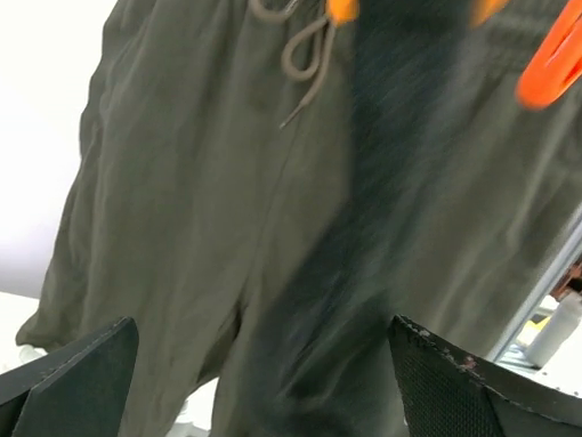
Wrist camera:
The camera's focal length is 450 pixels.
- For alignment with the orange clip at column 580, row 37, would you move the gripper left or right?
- right
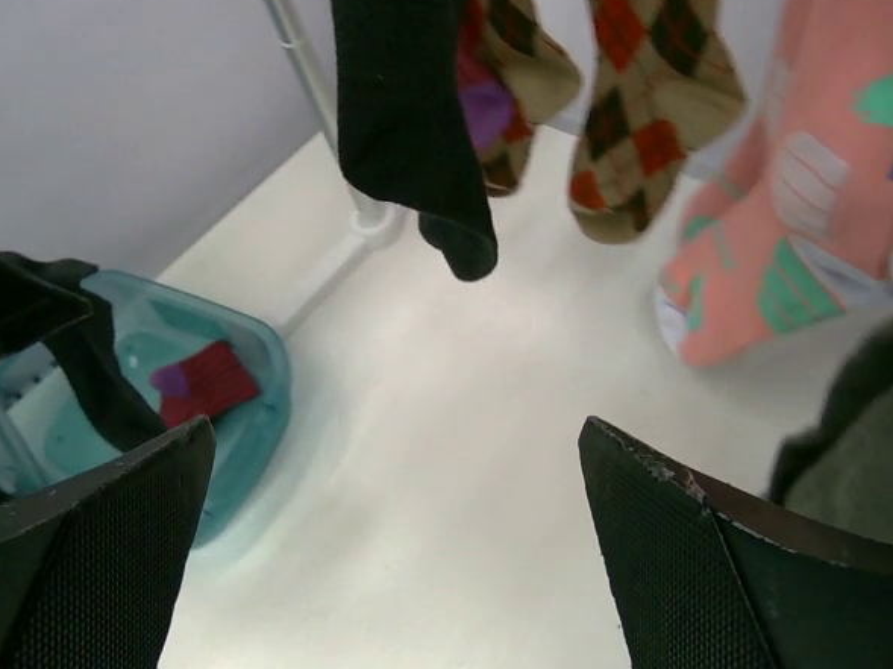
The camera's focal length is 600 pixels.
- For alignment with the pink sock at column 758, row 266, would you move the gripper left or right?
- right
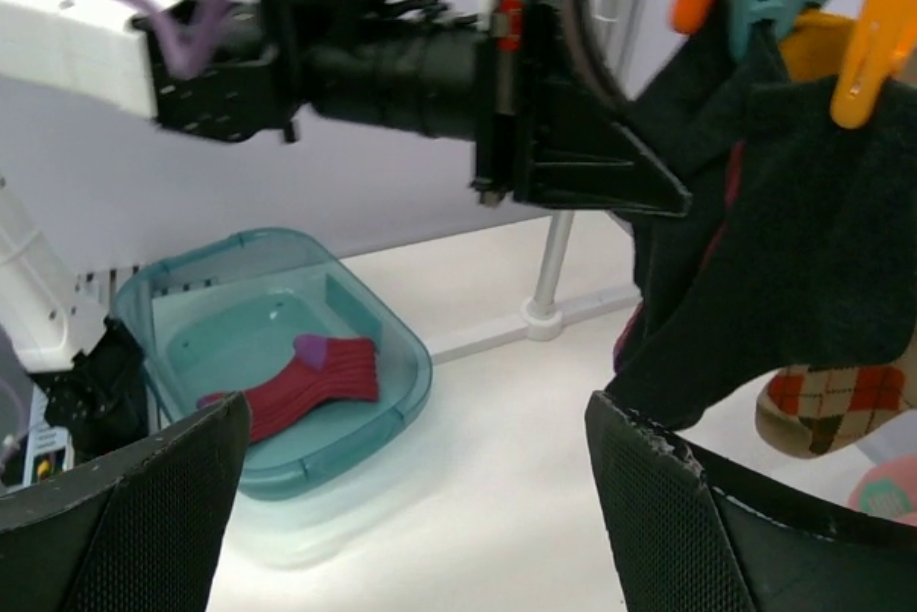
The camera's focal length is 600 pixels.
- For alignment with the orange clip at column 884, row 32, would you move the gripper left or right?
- right
